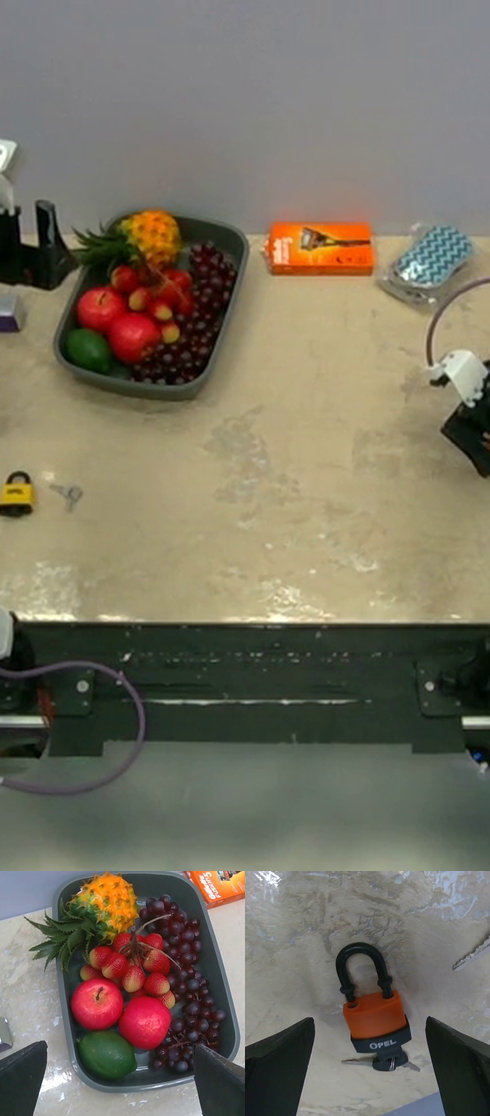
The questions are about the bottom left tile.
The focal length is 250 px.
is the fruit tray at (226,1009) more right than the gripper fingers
yes
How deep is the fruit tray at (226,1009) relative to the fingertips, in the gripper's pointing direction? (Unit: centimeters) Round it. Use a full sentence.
The forward distance from the fingertips along the approach axis to the fruit tray at (226,1009) is 18 cm.
